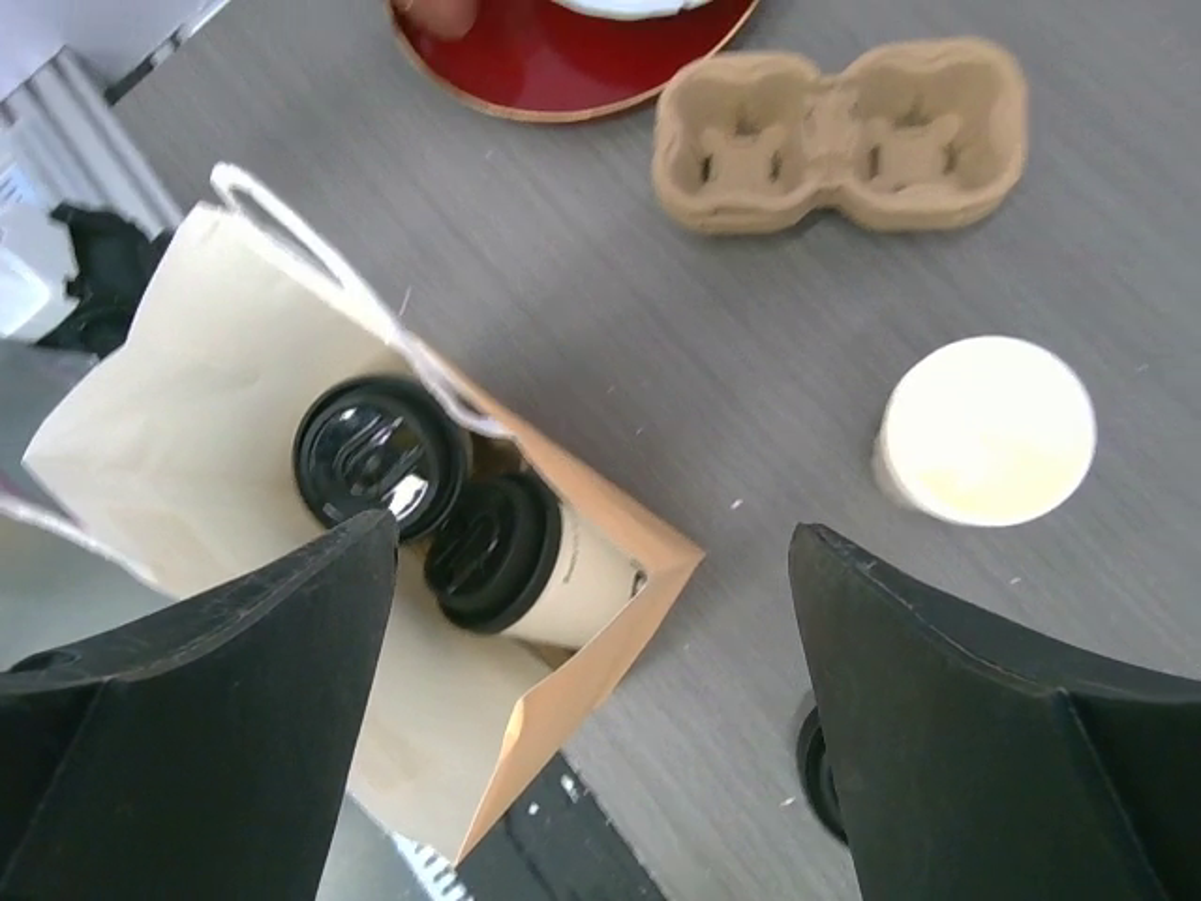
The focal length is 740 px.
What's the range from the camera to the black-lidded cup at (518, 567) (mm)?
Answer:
Around 356 mm.
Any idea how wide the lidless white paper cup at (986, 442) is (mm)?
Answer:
I'd estimate 90 mm.
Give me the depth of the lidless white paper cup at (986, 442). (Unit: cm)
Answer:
The depth is 33.8 cm.
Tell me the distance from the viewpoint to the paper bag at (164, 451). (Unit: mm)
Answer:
Around 311 mm.
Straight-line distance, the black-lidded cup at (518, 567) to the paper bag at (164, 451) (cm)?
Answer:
They're about 16.3 cm apart.
